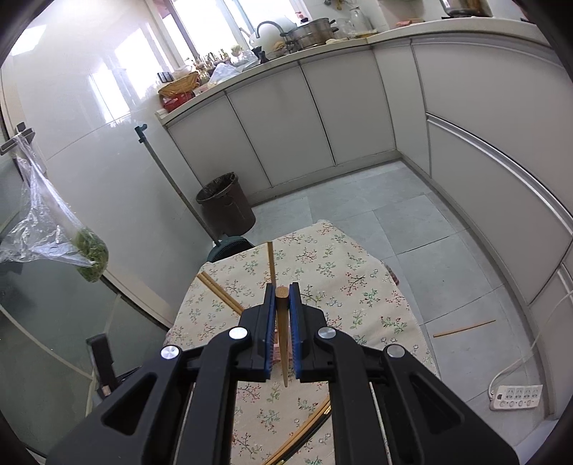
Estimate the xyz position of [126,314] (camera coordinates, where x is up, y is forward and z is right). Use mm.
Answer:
(-219, 475, -436)

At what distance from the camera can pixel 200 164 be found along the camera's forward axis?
1.199 meters

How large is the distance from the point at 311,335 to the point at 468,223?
0.934 metres

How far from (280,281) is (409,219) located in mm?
668

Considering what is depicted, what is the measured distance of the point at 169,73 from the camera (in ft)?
3.596

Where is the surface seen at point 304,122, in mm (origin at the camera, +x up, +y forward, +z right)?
(608, 1055, 119)

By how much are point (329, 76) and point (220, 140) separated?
684mm

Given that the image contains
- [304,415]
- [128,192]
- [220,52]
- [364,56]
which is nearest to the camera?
[304,415]

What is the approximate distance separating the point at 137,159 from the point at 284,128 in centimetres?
75.5

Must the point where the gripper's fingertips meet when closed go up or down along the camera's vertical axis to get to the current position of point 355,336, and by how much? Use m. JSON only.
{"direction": "down", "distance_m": 0.148}

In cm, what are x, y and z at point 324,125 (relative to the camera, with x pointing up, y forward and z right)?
(60.2, 106.6, 22.9)

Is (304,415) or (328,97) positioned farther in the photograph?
(328,97)

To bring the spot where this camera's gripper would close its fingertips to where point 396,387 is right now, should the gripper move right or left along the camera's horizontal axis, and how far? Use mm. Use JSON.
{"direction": "right", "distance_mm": 31}

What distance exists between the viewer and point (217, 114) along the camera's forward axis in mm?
1006

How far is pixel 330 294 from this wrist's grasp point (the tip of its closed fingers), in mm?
358

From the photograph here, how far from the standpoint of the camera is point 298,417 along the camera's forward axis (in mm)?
293

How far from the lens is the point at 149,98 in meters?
0.900

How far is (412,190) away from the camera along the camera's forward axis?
0.968 m

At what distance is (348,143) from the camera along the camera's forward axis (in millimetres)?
1140

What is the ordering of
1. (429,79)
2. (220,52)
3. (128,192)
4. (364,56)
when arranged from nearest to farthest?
(429,79) → (128,192) → (364,56) → (220,52)

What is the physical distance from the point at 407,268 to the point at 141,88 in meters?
1.553

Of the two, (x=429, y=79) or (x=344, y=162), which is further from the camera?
(x=344, y=162)

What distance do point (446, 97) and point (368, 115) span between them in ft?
1.907

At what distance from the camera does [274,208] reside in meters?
1.319

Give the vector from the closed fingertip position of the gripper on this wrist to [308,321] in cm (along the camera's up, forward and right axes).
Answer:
(0.3, -4.7, 0.9)

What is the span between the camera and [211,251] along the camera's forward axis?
1077mm

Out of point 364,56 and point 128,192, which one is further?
point 364,56
